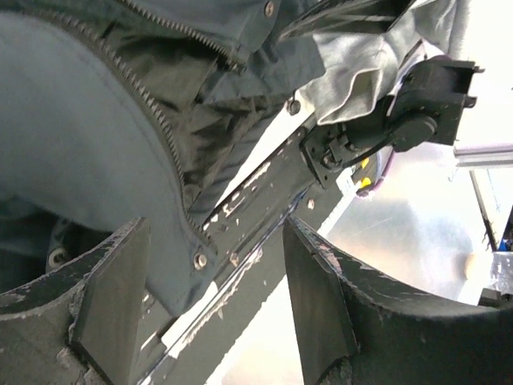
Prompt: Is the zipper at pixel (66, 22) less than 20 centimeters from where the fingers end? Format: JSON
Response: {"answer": true}

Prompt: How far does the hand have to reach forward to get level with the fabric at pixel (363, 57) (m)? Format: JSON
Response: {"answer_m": 0.281}

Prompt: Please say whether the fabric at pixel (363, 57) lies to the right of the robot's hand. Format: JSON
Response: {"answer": true}

